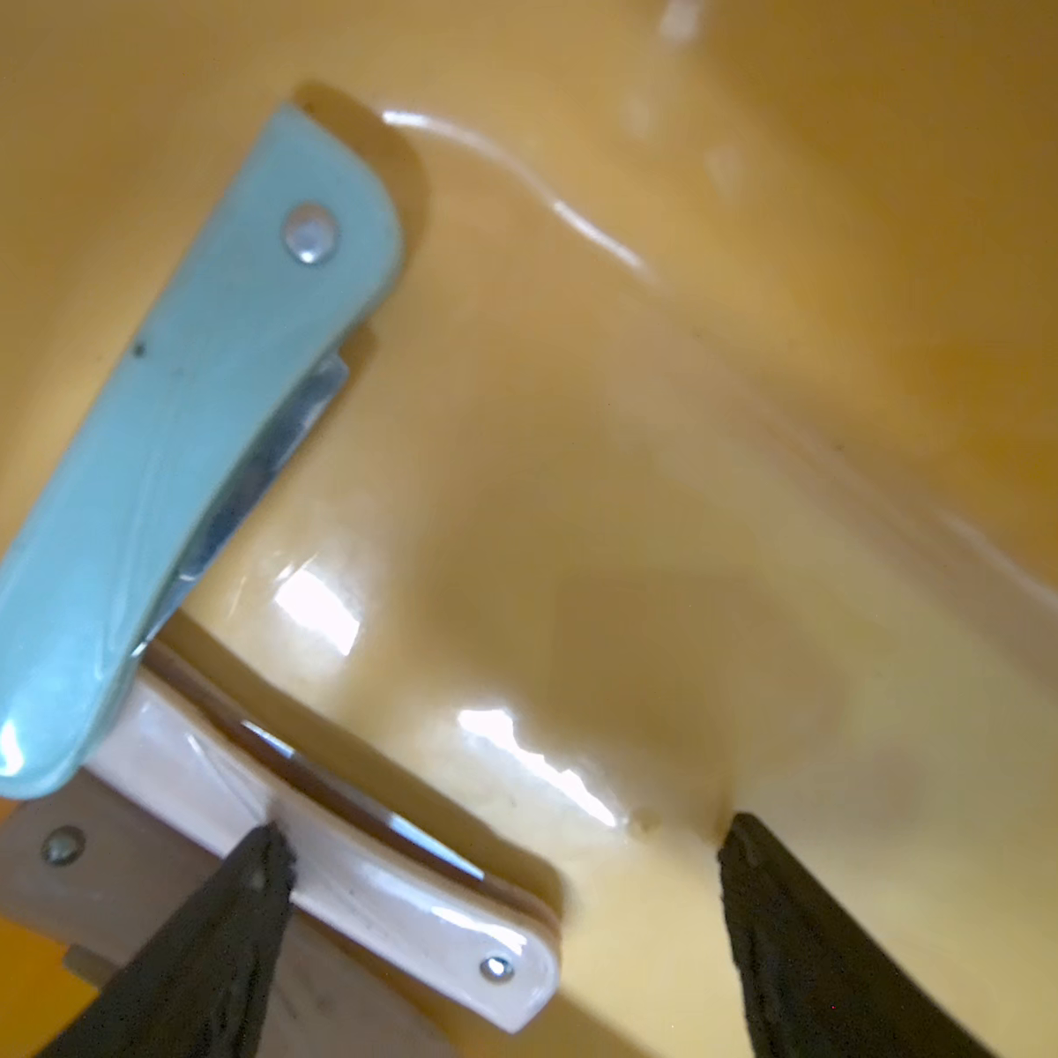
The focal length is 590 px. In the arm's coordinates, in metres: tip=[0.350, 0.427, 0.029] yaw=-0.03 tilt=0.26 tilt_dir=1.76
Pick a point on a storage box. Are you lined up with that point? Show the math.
Storage box: at (851, 368)
Spot straight below the gripper: (503, 829)
Offset right in the image: about 0.047 m
Offset up in the image: about 0.071 m
Image right, in the arm's axes = (cos(yaw), sin(yaw)) = (cos(-0.03), sin(-0.03)) = (1.000, -0.030)
Image up, in the arm's axes = (-sin(yaw), cos(yaw)) = (0.030, 1.000)
Move = offset right * image right + offset up * image up = 0.047 * (1.000, -0.030) + 0.071 * (0.030, 1.000) = (0.049, 0.070) m
Target = tip + move = (0.350, 0.427) + (0.049, 0.070) = (0.399, 0.497) m
Distance to move = sqrt(0.049^2 + 0.070^2) = 0.085 m
Lined up (within 0.02 m)? 0.085 >= 0.02, so no
